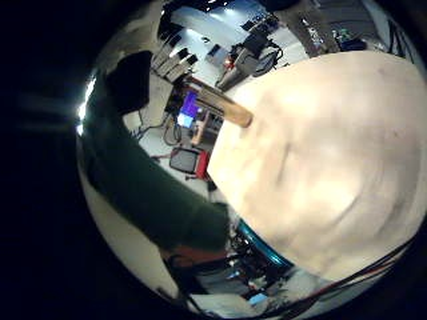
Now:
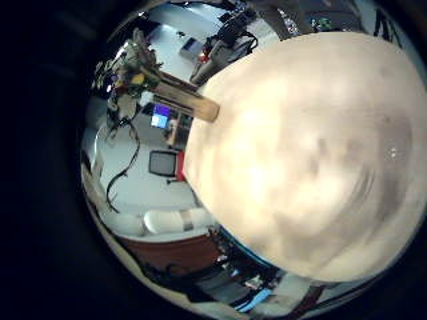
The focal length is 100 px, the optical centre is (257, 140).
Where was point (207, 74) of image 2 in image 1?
[232, 80]
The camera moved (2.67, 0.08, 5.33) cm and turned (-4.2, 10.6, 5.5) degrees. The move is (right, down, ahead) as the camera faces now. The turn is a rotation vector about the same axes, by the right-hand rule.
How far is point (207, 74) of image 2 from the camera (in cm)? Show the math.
In image 1: (232, 80)
Lens distortion: too large to triangulate
Estimated depth: about 252.7 cm
